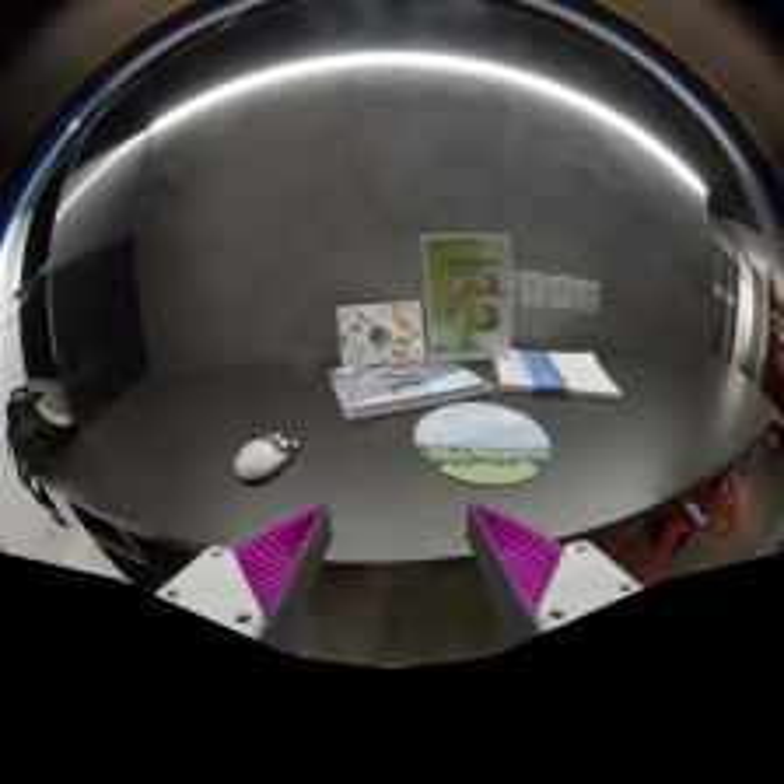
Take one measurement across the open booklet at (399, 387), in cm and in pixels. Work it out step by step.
Real size ≈ 30.8 cm
Endpoints: (336, 396), (478, 376)
Apparent size = √((478 - 336)² + (396 - 376)²) = 143 px
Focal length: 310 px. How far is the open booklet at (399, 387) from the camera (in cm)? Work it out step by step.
Distance from the camera = focal length × real size / apparent size = 310 × 30.8 / 143 = 66.8 cm
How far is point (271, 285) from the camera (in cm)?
73.3
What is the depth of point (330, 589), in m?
1.032
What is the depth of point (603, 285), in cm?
74.2
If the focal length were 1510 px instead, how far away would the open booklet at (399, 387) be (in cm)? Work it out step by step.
Distance from the camera = focal length × real size / apparent size = 1510 × 30.8 / 143 = 325.2 cm
